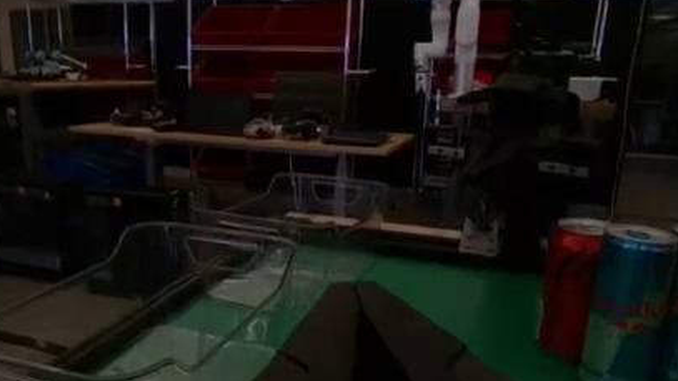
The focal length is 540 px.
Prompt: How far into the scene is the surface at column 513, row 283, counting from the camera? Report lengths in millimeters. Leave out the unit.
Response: 687

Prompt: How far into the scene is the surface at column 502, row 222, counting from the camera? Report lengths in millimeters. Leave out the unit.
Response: 817

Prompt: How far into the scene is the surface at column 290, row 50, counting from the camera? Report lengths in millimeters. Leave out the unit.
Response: 3618

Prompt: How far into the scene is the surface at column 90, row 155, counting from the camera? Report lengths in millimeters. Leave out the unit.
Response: 2984

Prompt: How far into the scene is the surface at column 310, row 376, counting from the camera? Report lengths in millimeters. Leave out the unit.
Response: 66

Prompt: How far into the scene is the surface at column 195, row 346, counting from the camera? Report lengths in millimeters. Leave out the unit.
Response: 489

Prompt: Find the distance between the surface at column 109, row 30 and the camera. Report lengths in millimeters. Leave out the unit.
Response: 4273

